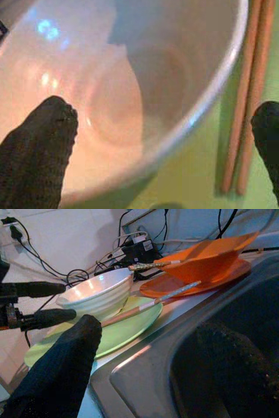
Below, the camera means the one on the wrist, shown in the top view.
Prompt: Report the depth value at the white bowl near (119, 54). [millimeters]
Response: 209 mm

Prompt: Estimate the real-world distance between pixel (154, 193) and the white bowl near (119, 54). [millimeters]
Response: 96 mm

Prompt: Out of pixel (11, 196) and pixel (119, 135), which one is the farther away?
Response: pixel (119, 135)

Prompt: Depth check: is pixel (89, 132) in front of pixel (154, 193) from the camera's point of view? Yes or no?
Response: no

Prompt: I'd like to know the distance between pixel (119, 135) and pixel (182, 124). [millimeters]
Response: 81 mm

